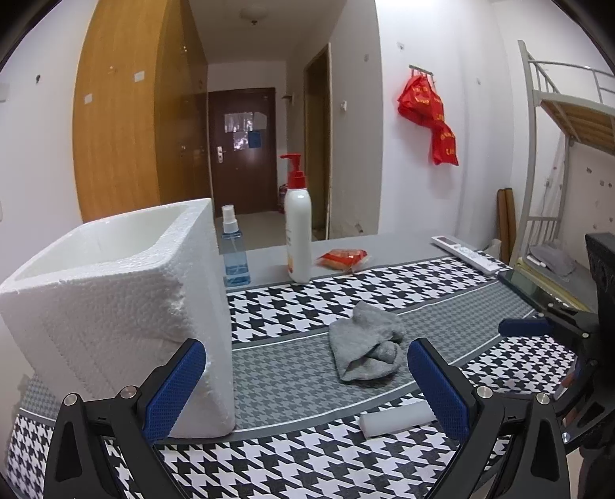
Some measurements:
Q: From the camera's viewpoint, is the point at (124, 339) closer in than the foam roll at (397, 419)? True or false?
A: true
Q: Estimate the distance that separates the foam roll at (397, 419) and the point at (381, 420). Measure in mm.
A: roughly 15 mm
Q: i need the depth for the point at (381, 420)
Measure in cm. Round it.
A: roughly 16 cm
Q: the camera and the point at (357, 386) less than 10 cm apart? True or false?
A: false
